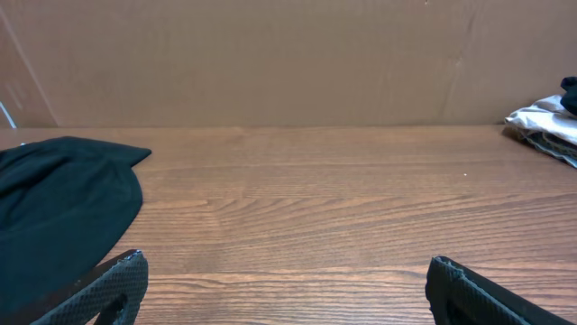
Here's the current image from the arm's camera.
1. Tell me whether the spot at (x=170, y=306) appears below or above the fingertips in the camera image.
below
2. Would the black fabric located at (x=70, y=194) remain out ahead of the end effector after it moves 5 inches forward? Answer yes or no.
yes
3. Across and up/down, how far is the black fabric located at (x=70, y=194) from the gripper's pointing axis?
left by 11.1 inches / down by 5.1 inches
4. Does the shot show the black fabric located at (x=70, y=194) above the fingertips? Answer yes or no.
yes
